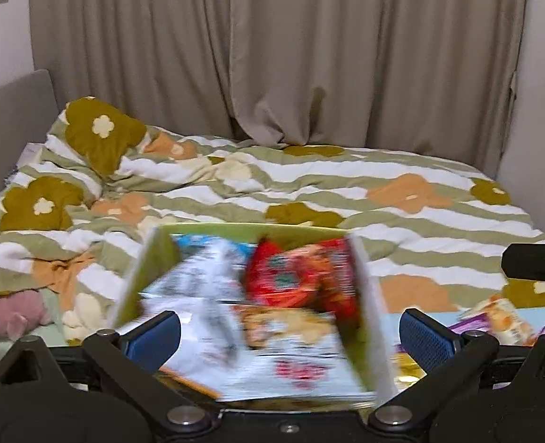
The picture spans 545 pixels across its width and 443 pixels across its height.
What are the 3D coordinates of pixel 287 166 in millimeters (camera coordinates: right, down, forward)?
(50, -186, 1193)

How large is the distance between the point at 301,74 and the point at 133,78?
2.309ft

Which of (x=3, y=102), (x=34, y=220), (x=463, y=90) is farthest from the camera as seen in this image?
(x=463, y=90)

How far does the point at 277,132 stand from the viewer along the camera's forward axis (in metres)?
1.361

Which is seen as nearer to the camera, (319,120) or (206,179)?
(206,179)

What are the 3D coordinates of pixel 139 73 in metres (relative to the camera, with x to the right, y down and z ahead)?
(-0.569, -0.628, 1.330)

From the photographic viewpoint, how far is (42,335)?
0.630m

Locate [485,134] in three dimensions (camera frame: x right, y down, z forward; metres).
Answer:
(0.965, -0.407, 1.363)

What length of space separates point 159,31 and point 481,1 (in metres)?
1.311

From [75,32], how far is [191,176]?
0.900 metres

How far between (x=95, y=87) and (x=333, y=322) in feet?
4.856

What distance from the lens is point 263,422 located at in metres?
0.059

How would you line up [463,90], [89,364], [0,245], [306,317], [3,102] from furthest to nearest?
[463,90]
[3,102]
[0,245]
[306,317]
[89,364]

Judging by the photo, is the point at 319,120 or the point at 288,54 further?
the point at 319,120

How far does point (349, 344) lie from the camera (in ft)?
1.134

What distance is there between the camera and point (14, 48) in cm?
105.6

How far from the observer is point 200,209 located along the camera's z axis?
99.1cm

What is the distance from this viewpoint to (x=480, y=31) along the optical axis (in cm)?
111.0

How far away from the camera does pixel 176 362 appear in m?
0.246

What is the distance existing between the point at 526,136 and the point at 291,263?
1.386 metres

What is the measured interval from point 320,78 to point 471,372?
1316 mm

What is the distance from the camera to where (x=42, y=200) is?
0.886 meters

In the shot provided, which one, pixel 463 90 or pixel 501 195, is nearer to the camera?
pixel 501 195
